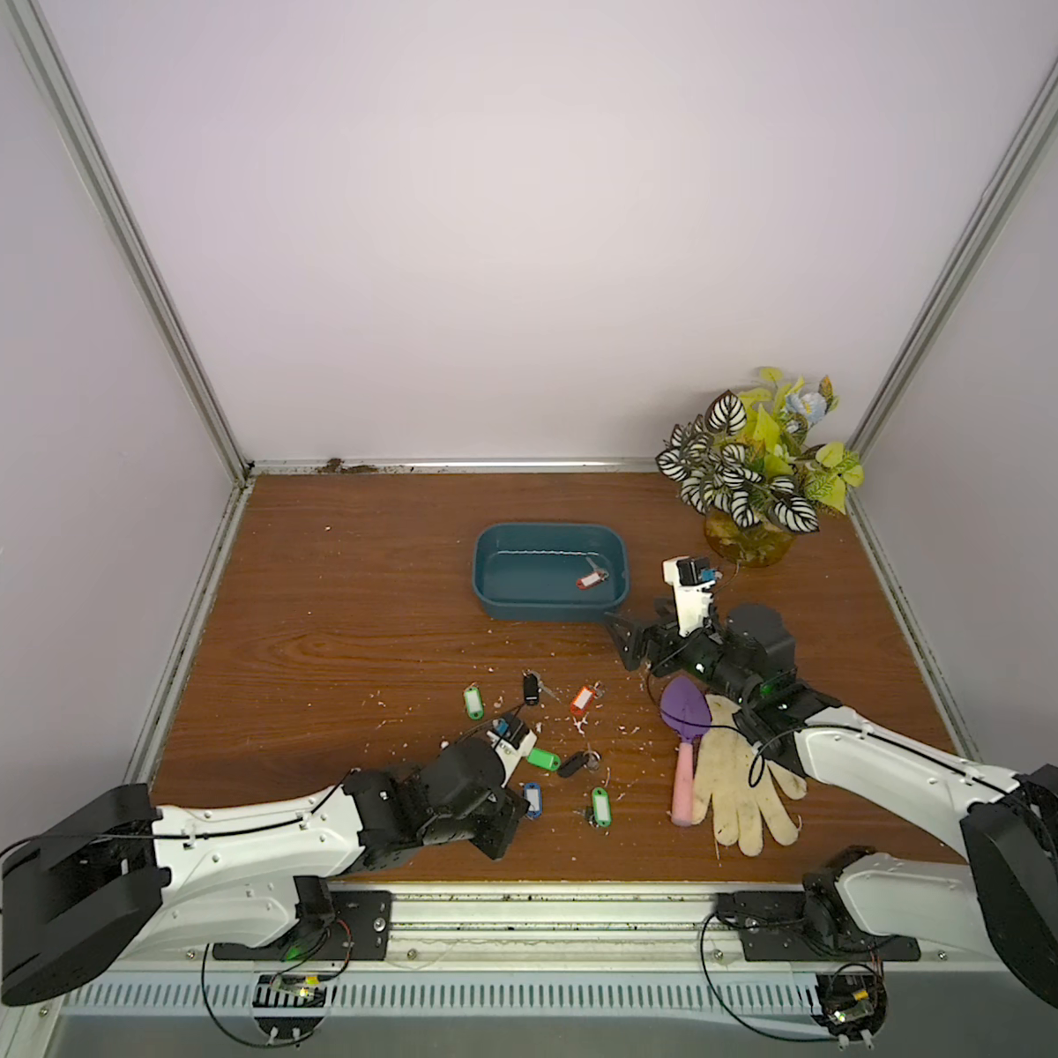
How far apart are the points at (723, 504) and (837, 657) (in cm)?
30.4
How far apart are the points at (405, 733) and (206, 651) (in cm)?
36.2
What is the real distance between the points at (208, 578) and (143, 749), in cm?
30.8
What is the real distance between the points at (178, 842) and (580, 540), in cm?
72.5
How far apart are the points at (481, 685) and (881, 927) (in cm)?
53.9
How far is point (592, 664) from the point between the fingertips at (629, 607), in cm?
16.7
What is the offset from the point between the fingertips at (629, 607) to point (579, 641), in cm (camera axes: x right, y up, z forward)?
-5.0, -7.4, 14.9
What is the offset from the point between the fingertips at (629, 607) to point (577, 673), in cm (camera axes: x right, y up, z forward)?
-5.6, -11.6, 11.6
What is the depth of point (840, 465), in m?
0.919
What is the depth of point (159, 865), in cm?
44.9
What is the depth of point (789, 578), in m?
1.087
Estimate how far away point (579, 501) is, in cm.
120.4
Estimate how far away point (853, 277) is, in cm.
99.5
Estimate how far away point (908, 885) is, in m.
0.564
